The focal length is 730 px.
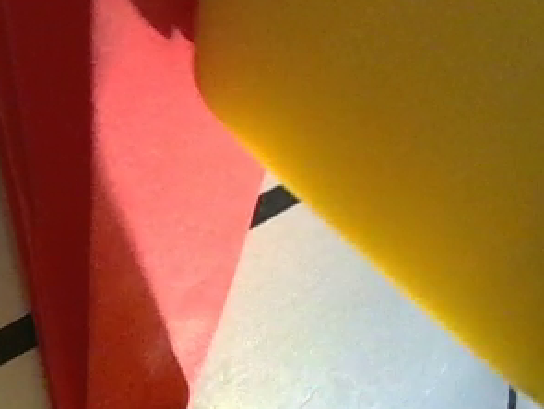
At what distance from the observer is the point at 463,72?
42 millimetres

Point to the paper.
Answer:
[124,111]

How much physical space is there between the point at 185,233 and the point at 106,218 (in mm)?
11

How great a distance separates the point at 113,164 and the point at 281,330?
1.85 inches

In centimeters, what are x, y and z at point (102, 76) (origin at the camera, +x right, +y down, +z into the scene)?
(-1.4, -1.1, 6.0)

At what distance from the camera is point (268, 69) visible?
0.052 metres

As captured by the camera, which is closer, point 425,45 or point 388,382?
point 425,45

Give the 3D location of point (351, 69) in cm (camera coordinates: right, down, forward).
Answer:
(0.5, -0.9, 4.7)

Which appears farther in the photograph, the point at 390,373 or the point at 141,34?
the point at 390,373

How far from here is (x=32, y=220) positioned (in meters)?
0.068

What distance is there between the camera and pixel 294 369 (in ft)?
0.359

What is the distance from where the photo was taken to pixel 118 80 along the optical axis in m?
0.061

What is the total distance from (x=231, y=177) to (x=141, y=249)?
0.50 inches

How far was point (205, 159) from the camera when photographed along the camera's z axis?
74 millimetres

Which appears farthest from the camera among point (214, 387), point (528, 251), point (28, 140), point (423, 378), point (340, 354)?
point (423, 378)

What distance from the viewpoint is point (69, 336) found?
7.4 cm

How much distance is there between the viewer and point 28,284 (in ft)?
0.235
